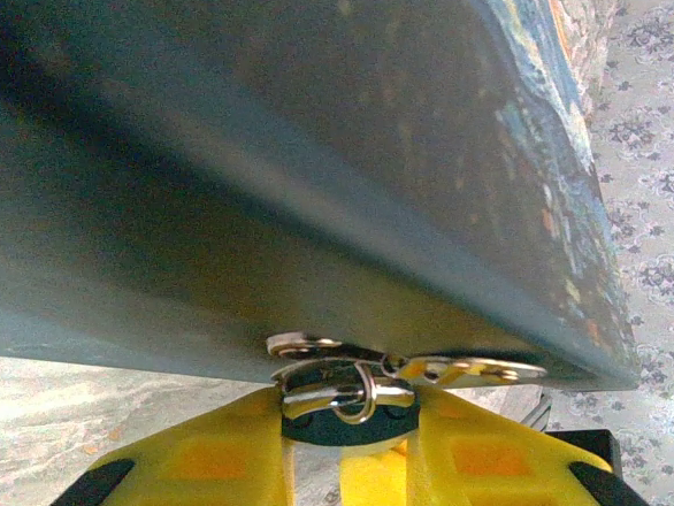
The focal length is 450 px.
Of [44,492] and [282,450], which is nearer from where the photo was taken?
[282,450]

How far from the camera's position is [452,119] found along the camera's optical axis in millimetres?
58

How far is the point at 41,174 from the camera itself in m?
0.035

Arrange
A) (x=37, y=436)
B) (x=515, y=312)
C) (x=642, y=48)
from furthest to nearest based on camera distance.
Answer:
(x=642, y=48) > (x=37, y=436) > (x=515, y=312)

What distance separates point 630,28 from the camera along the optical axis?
54.6cm

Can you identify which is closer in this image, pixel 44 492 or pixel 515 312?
pixel 515 312

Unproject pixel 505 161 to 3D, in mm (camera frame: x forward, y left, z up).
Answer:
(67, -25, 14)

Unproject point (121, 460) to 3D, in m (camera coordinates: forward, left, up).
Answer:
(0.064, 0.030, -0.029)

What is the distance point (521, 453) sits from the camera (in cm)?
6.7

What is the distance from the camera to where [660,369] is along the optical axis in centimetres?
55.0

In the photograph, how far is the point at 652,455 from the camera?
0.562 meters

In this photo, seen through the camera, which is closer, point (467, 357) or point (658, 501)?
point (467, 357)

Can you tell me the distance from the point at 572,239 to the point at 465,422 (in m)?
0.039

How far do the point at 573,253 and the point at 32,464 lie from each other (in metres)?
0.148

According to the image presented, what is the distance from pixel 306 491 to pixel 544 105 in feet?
0.697

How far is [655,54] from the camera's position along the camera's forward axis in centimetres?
53.3

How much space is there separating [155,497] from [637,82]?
2.211 ft

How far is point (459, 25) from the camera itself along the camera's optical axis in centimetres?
6.6

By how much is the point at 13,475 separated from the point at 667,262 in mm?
645

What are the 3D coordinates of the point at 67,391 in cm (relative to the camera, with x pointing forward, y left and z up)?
(13.0, 7.7, -4.0)

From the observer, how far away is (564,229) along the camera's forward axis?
0.080 metres

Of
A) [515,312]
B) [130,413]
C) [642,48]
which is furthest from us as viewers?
[642,48]

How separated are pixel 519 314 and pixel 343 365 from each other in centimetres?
3.4
